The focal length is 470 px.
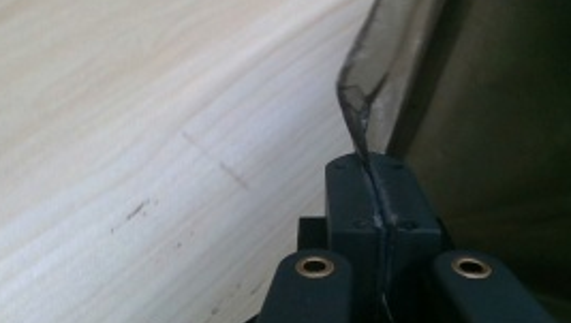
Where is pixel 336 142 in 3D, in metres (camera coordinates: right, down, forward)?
(0.028, -0.010, 0.247)

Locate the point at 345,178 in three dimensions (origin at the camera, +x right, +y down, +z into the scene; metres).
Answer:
(0.014, 0.004, 0.104)

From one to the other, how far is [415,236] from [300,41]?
8.63 inches

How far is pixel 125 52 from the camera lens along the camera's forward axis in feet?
0.870

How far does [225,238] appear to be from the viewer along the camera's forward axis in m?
0.216

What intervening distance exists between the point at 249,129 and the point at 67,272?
106 millimetres

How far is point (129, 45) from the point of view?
0.879ft

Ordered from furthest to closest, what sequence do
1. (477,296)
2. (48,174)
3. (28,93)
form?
(28,93) → (48,174) → (477,296)

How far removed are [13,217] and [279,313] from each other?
19.2 cm

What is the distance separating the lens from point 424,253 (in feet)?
0.261

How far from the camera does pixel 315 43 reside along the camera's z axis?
0.280m

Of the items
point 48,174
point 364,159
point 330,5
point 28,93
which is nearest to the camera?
point 364,159

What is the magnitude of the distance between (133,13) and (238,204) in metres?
0.138

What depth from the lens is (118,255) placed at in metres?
0.208

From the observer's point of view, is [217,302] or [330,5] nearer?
[217,302]

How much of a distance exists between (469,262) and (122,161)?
193 mm

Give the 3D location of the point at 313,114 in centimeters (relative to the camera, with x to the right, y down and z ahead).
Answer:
(1.6, -2.6, 25.4)

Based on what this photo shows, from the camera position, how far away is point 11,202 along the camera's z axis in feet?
0.713

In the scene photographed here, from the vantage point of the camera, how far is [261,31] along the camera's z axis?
11.10 inches

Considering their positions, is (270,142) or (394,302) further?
(270,142)

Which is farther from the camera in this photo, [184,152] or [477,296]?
[184,152]

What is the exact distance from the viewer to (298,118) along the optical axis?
9.91 inches

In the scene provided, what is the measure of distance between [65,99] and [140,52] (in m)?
0.047
